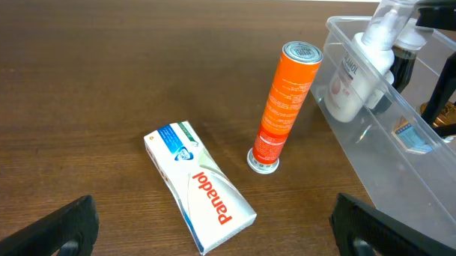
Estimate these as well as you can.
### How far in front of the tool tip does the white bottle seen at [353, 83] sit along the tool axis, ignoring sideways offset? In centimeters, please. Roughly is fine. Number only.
19

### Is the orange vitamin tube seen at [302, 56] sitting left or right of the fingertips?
right

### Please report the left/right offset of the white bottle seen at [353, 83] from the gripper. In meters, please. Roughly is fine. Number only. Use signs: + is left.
-0.15

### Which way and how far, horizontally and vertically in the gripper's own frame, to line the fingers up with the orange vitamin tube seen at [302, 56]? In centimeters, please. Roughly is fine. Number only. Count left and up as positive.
[-6, 4]

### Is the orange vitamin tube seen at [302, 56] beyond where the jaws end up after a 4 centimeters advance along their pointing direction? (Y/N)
Y.

